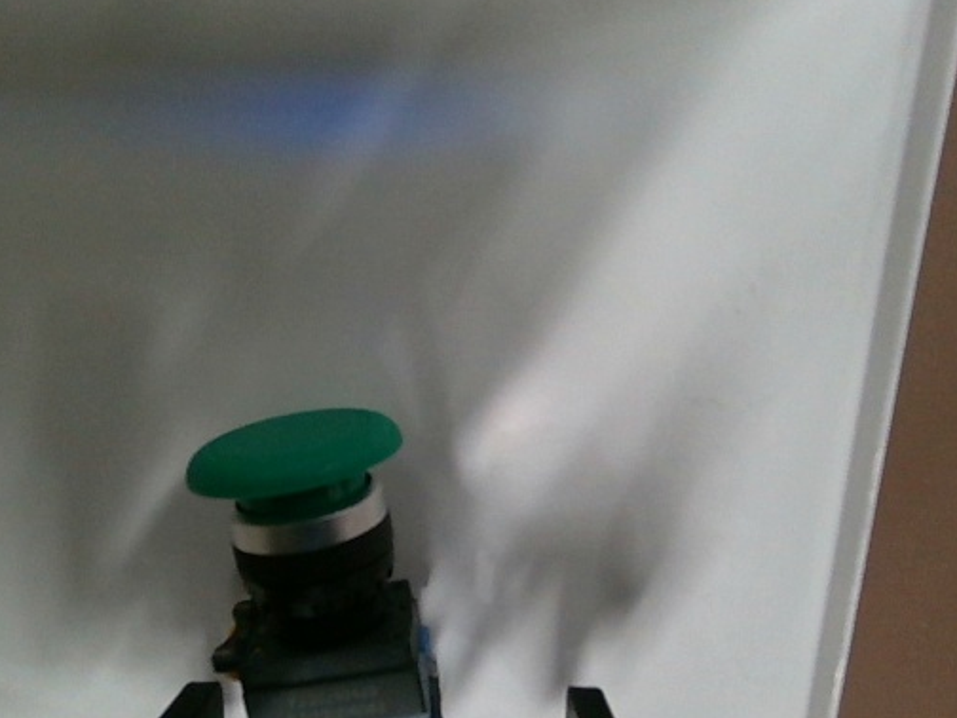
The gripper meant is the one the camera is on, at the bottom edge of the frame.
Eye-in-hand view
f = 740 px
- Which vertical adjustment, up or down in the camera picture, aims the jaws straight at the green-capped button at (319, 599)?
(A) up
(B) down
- A
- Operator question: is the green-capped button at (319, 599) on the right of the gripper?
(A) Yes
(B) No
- B
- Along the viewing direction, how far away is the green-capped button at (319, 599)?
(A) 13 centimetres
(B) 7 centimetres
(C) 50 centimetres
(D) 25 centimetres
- A
